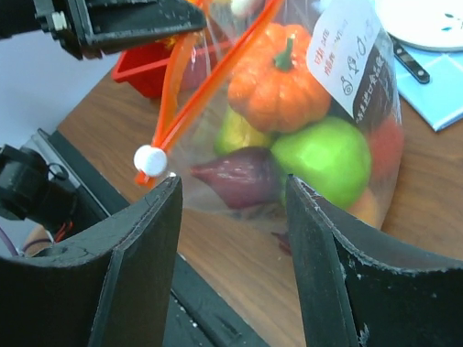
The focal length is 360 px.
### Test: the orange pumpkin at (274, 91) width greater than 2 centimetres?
Yes

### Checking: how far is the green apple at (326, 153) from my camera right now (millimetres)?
245 millimetres

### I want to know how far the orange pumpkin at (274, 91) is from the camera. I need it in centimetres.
23.3 centimetres

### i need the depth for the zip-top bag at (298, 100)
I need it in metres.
0.237 metres

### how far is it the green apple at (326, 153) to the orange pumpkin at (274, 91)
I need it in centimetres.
5.6 centimetres

